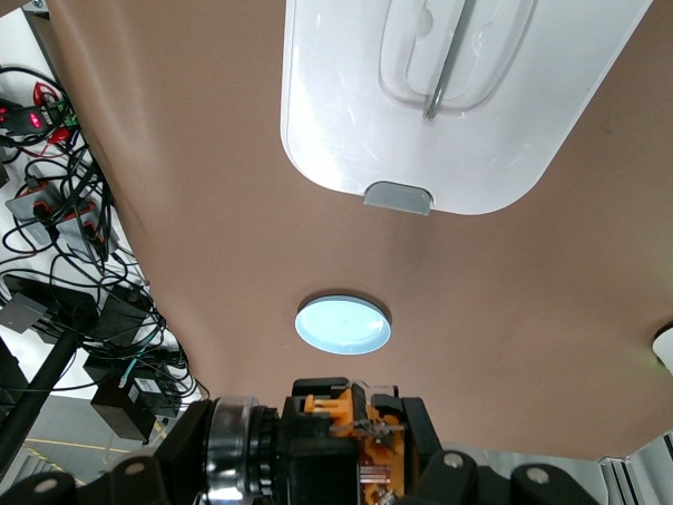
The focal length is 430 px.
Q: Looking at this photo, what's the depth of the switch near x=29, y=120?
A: About 57.1 cm.
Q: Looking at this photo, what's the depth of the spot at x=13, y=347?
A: About 106.6 cm.
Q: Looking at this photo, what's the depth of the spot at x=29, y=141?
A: About 59.8 cm.
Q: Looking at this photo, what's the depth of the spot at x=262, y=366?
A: About 101.7 cm.
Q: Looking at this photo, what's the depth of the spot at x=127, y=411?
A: About 107.7 cm.
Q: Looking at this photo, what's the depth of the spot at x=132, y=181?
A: About 63.8 cm.
